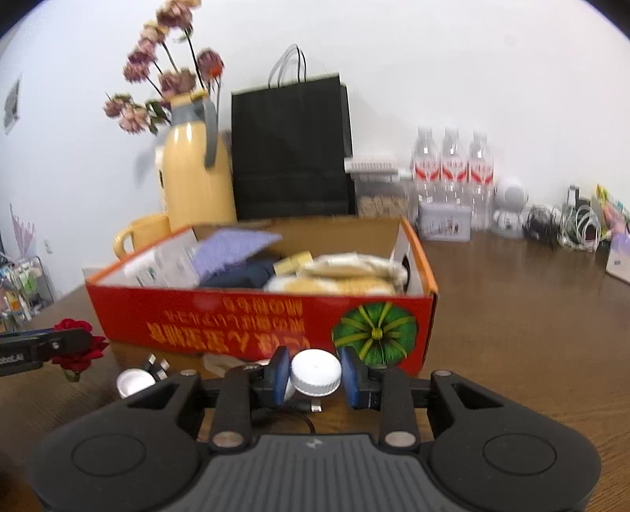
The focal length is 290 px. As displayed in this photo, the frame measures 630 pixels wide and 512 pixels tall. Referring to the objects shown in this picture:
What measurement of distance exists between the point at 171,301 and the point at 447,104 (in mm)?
656

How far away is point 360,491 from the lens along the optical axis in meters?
0.041

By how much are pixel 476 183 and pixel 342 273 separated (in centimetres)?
47.9

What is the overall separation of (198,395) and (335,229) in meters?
0.339

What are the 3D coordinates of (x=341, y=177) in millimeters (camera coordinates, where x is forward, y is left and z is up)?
(541, -51, 206)

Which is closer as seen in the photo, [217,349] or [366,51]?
[217,349]

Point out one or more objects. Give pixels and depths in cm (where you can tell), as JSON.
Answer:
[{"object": "box", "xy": [256, 319], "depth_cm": 20.5}, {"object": "white bottle cap", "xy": [316, 373], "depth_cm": 12.3}, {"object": "black cable", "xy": [303, 406]}]

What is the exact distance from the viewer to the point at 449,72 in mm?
479

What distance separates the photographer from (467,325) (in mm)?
260

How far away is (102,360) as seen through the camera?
233mm

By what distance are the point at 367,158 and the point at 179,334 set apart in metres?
0.442

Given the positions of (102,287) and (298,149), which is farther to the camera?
(298,149)

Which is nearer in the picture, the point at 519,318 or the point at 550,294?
the point at 519,318

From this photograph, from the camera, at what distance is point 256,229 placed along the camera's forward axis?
1.366 ft

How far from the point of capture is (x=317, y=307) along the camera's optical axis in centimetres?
19.1

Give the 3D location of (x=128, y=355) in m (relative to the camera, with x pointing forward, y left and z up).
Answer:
(0.243, 0.186, -0.070)

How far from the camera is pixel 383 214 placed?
53.8 cm

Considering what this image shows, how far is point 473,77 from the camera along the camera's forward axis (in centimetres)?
46.7
